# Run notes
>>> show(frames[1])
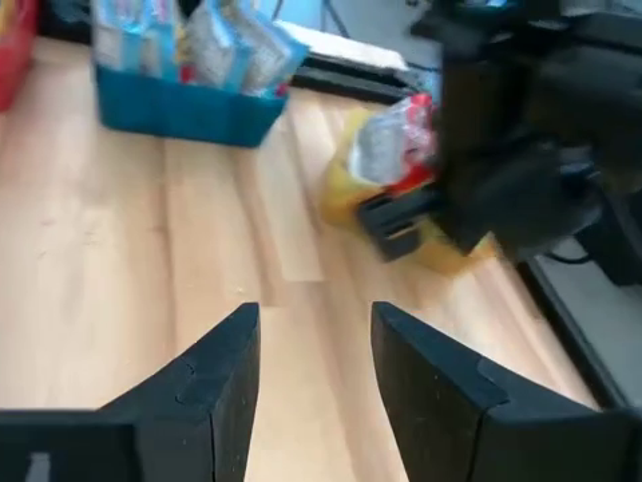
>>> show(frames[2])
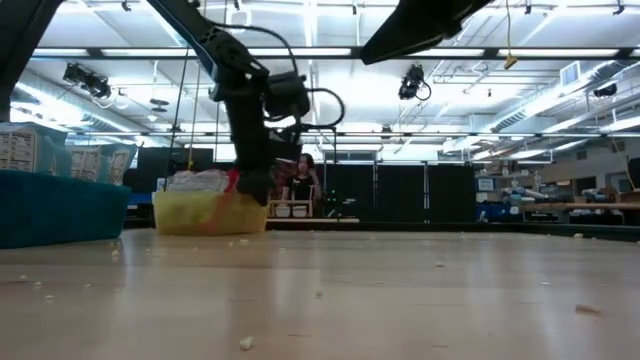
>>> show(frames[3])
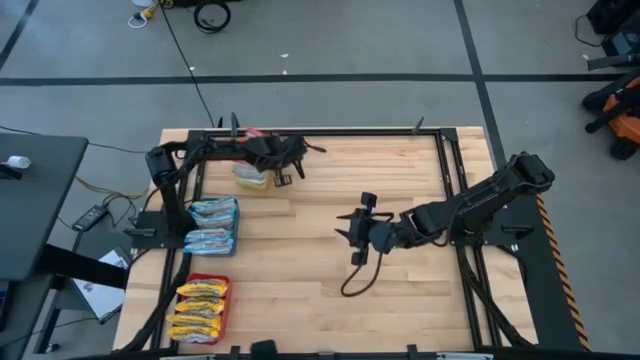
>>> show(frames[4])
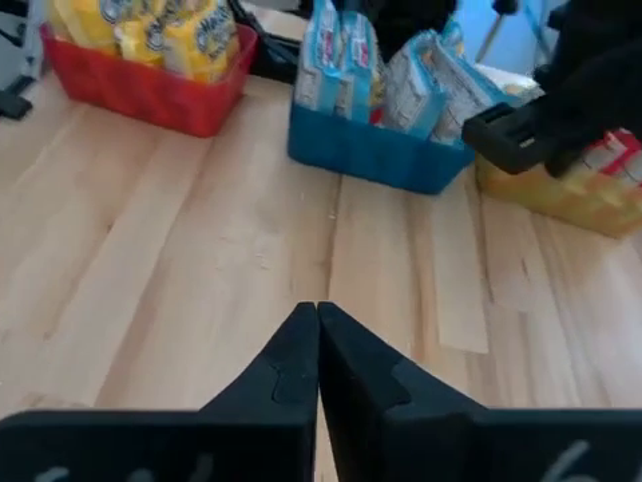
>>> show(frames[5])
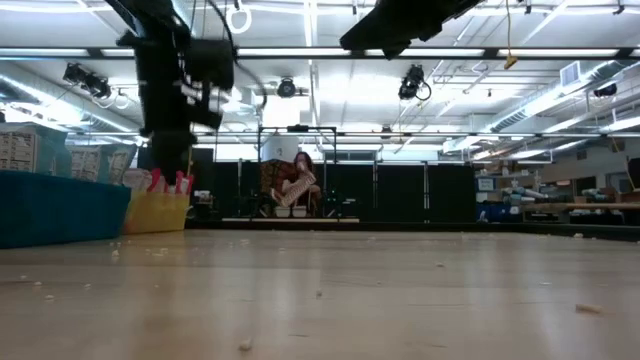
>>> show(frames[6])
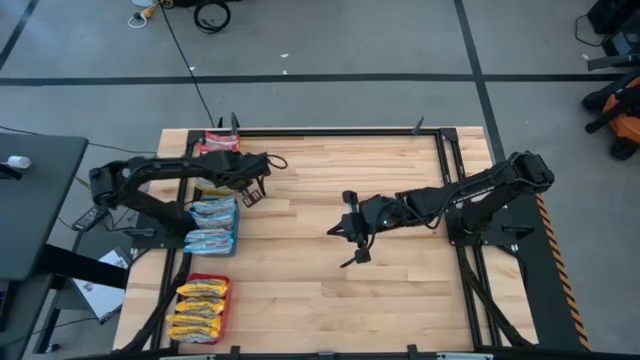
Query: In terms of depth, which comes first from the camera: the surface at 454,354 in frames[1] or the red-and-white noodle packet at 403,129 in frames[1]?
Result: the surface at 454,354 in frames[1]
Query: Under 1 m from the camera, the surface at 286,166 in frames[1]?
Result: yes
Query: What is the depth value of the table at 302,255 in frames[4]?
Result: approximately 0.372 m
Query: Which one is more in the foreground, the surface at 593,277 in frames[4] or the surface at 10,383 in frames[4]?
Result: the surface at 10,383 in frames[4]
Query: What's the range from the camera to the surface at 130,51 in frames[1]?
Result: approximately 0.339 m
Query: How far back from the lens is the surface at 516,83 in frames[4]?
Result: approximately 0.646 m
